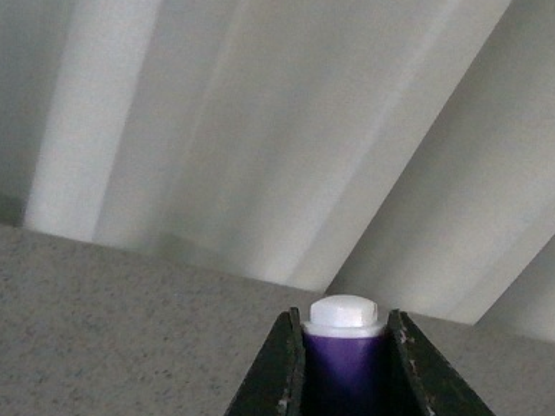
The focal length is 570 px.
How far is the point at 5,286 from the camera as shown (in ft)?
1.145

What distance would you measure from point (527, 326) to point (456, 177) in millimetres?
211

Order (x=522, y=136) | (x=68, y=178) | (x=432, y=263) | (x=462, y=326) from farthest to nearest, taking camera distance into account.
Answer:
(x=462, y=326), (x=432, y=263), (x=522, y=136), (x=68, y=178)

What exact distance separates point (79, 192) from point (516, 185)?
314mm

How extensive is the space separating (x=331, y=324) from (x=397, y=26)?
0.961 feet

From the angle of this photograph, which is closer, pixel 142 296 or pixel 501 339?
pixel 142 296

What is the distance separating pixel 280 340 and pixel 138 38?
26.5 centimetres

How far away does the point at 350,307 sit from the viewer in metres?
0.090

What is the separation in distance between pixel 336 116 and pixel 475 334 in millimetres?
269

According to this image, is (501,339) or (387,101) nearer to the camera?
(387,101)

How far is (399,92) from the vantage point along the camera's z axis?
1.171 feet

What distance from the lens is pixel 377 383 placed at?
8.7 centimetres

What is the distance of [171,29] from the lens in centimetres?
32.0

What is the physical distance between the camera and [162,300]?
0.395 metres

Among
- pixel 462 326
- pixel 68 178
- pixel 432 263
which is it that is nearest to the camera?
pixel 68 178

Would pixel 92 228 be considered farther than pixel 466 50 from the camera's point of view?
Yes

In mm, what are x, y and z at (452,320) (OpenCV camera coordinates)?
(161, 104, 523)

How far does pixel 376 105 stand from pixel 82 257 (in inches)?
8.80

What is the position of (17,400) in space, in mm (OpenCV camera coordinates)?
(-134, 99, 294)

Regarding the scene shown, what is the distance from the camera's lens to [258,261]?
45.9 cm

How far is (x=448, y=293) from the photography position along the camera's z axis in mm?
496

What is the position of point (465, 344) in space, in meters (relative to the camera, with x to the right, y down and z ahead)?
(0.167, 0.122, 0.505)

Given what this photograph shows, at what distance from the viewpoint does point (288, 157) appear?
421 millimetres
